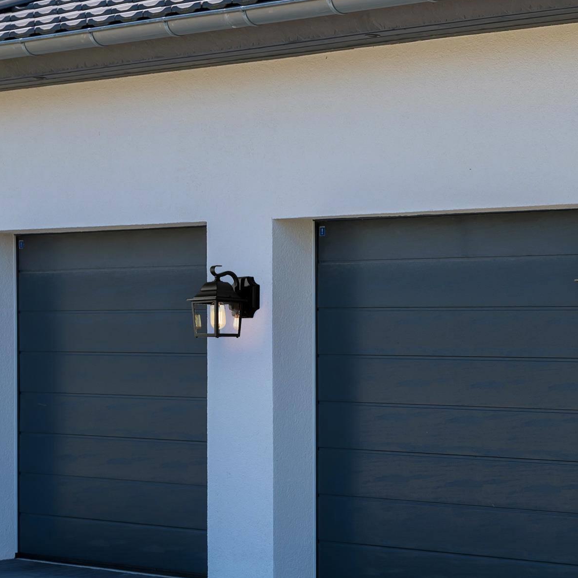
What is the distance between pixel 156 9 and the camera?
914 centimetres

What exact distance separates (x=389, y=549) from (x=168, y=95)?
135 inches

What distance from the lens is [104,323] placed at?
34.3ft

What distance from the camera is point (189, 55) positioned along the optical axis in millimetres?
9215

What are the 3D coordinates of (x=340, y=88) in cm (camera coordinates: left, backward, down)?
(-32, -891, -126)

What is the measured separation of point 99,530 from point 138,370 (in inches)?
50.4

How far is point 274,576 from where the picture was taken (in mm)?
9089

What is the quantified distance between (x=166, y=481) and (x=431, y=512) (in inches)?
84.6

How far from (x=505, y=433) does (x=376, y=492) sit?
103 centimetres

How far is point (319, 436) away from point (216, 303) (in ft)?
3.77

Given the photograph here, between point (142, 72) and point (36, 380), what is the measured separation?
268cm

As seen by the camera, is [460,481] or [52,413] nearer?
[460,481]

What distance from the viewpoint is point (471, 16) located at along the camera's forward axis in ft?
26.2

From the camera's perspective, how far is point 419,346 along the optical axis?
29.4 ft

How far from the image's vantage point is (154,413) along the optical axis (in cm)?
1013

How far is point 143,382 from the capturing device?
10205 mm

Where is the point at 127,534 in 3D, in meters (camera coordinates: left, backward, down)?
(1.20, -10.28, 1.81)

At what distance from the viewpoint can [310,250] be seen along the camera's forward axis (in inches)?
372

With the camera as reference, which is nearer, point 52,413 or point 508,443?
point 508,443

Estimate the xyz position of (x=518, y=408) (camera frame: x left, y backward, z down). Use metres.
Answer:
(-1.39, -8.50, 0.72)
